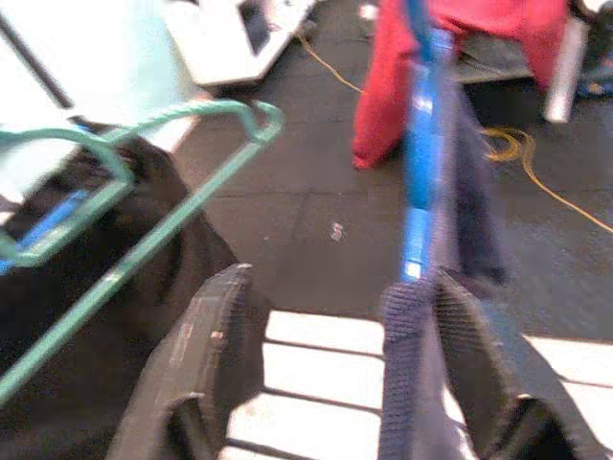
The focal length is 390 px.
Q: Which is further off, point 556,16 or point 215,355?
A: point 556,16
Q: Let me know the depth of point 551,215. [mm] Leave out the unit.
A: 1004
Q: Does point 283,415 sit beyond the 500 millimetres mark from the camera? Reply YES or NO.
A: YES
Q: Point 163,372 — depth in mm? Leave out the unit.
A: 73
Q: How much distance separates the camera from point 535,319 in mm? Leave out the unit.
A: 845
